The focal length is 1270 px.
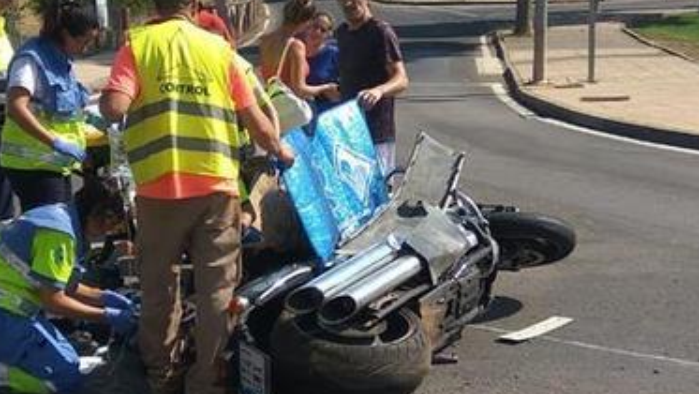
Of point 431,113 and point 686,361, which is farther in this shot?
point 431,113

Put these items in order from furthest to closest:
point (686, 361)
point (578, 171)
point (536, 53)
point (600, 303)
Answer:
point (536, 53) > point (578, 171) > point (600, 303) > point (686, 361)

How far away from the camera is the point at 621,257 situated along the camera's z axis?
8.27 meters

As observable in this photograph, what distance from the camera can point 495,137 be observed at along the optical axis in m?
15.1

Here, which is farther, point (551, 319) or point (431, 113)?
point (431, 113)

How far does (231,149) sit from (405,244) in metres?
0.98

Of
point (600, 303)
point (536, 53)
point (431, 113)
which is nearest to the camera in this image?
point (600, 303)

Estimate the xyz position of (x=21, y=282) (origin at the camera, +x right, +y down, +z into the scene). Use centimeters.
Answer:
(-138, 36, 533)

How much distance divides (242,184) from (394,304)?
1.13 meters

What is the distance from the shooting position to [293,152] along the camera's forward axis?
18.1 ft

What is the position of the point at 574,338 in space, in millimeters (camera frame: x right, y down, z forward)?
(1123, 706, 6385)

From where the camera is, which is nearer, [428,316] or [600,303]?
[428,316]

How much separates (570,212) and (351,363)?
520cm

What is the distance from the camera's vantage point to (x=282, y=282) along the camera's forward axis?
18.0ft

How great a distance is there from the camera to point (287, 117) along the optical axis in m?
5.87

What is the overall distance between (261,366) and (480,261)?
61.8 inches

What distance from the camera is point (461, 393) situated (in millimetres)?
5557

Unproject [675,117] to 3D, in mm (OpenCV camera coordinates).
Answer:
(4025, -985, 15776)

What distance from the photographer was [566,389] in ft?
18.4

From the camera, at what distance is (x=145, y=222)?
16.9ft

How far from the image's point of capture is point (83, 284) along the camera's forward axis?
623 cm

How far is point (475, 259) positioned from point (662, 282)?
6.10 ft

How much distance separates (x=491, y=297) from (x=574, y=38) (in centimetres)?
2506
